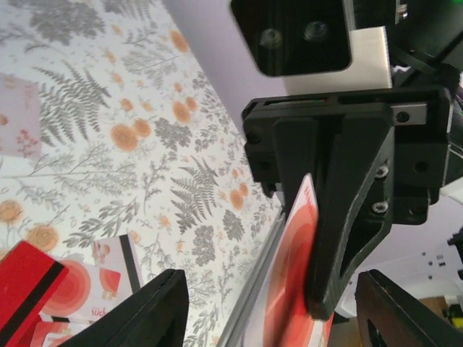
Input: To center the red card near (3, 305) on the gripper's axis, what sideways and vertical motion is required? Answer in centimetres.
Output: Left 23.5 centimetres, down 14.8 centimetres
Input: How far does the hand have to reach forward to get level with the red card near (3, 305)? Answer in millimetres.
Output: 122 millimetres
